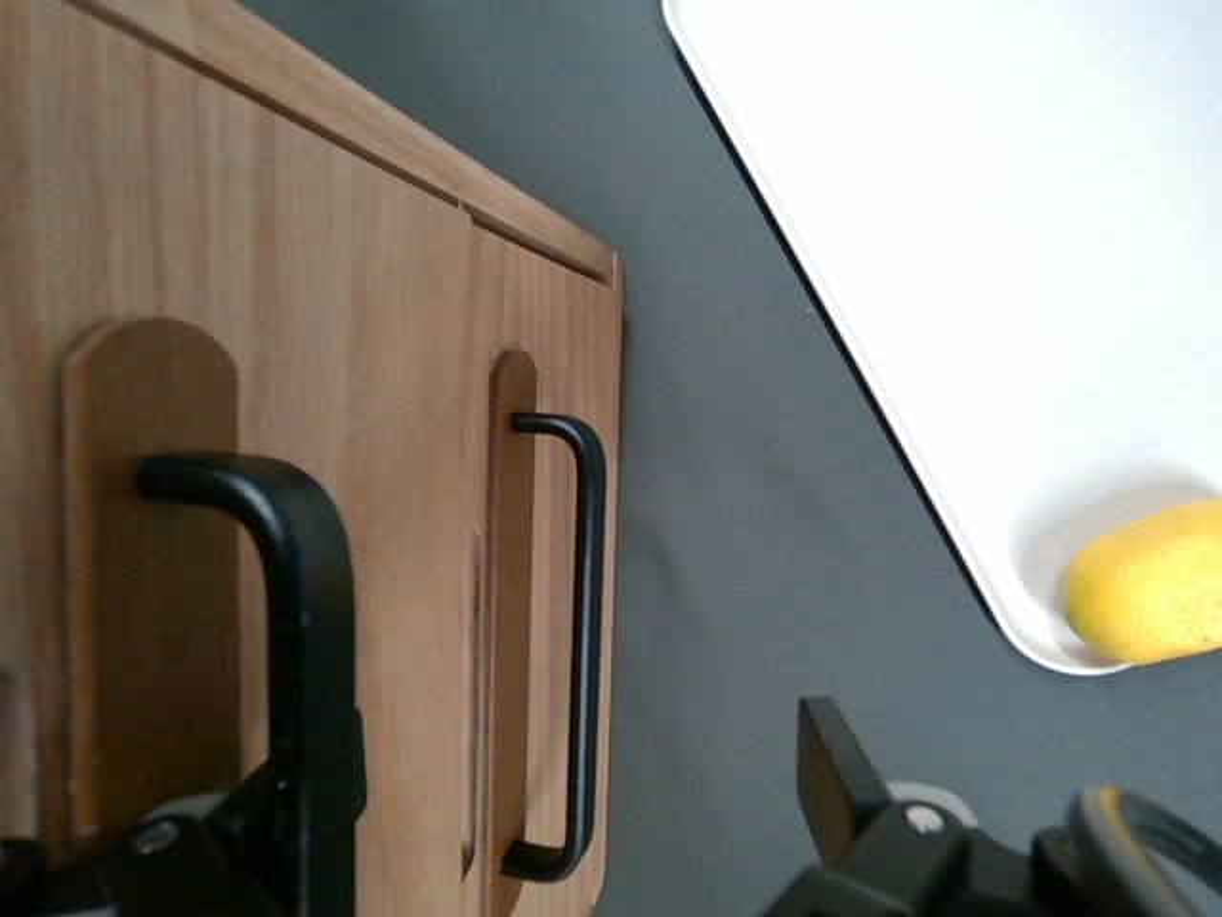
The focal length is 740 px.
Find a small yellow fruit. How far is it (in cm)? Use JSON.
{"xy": [1142, 587], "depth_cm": 27.7}
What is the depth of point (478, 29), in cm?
39.0
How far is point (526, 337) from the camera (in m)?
0.271
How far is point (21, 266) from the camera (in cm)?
10.4
